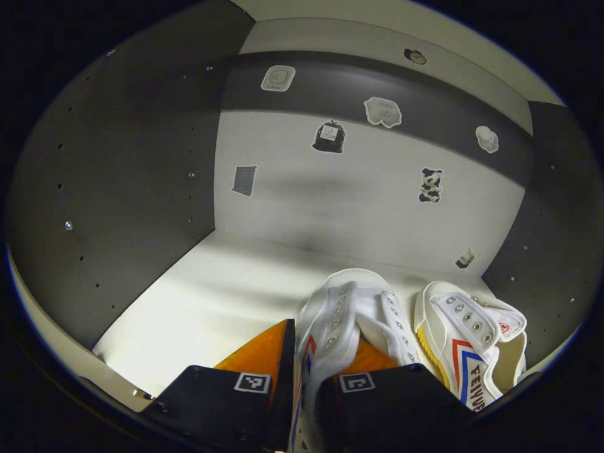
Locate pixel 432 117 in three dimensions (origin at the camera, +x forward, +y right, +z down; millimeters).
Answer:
(182, 166, -159)

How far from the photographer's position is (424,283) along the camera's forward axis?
25.8 centimetres

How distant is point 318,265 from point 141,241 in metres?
0.224

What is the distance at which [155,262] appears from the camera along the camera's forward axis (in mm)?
180

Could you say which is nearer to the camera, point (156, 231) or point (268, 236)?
point (156, 231)

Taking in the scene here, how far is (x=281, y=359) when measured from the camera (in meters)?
0.080

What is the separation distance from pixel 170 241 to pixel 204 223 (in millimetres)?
76

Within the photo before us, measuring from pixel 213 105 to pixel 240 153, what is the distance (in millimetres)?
88

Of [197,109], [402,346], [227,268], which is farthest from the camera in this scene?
[227,268]

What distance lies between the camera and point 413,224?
260 mm

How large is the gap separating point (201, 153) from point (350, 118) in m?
0.192

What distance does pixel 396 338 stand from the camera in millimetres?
89

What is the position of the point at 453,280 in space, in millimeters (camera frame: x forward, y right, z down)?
(271, 270, 109)

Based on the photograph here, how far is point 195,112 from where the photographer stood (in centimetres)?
17.4

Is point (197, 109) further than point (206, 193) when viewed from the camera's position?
No

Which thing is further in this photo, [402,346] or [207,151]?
[207,151]

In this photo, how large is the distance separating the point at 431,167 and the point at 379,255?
0.556ft

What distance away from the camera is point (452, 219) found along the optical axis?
24.2cm

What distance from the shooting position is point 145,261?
16.3 centimetres

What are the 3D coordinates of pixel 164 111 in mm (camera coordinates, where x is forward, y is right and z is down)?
(128, -132, -126)

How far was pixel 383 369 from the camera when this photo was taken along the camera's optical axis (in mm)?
66

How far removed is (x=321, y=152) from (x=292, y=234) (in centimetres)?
14.1

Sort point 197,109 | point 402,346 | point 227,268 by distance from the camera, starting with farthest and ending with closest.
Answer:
point 227,268 > point 197,109 > point 402,346
